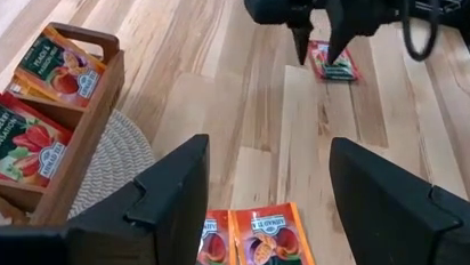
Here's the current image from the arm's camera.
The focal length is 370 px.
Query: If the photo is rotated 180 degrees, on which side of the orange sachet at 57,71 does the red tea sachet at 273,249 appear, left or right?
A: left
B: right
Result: A
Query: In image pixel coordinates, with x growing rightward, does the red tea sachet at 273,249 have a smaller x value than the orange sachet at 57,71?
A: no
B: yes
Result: A
